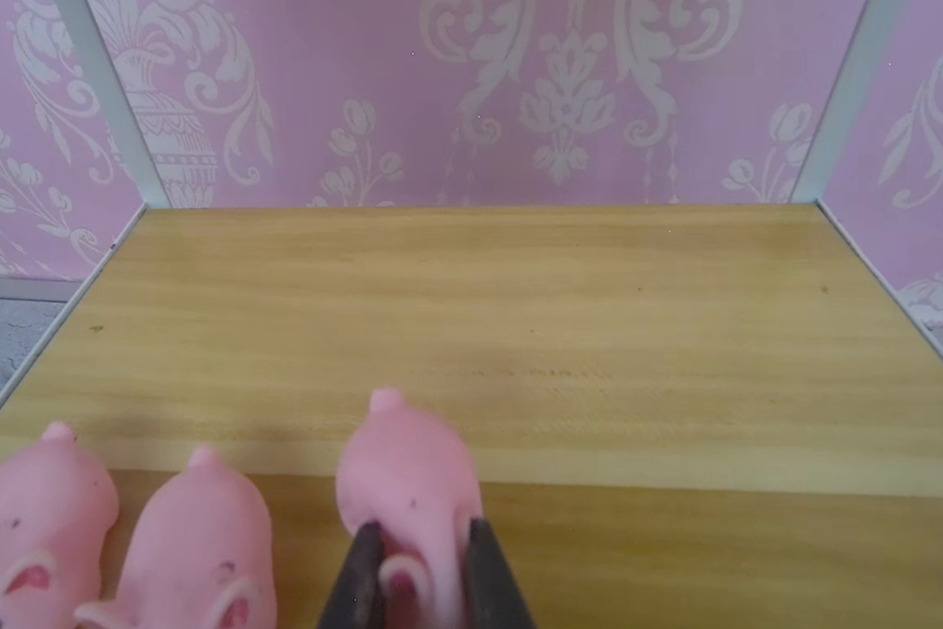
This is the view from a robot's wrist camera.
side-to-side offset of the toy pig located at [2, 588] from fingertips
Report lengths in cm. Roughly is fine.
8cm left

